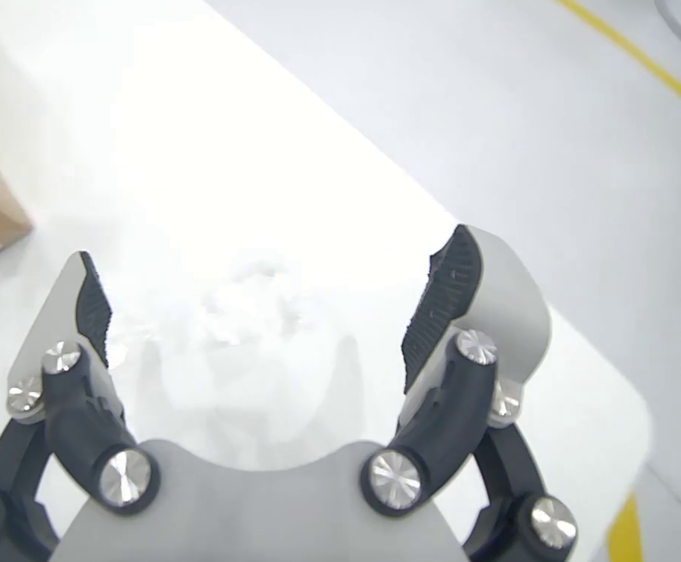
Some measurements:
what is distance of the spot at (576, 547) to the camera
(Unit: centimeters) Close to 21.9 cm.
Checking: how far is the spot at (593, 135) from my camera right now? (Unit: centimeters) The depth is 125.5 cm.
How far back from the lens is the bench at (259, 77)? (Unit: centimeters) Maybe 25.2 cm.
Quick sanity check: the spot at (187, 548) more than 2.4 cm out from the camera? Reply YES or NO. YES.
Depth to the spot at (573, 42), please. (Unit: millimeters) Looks like 1398 mm.
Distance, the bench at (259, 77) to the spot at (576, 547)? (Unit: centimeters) About 36.0 cm apart.
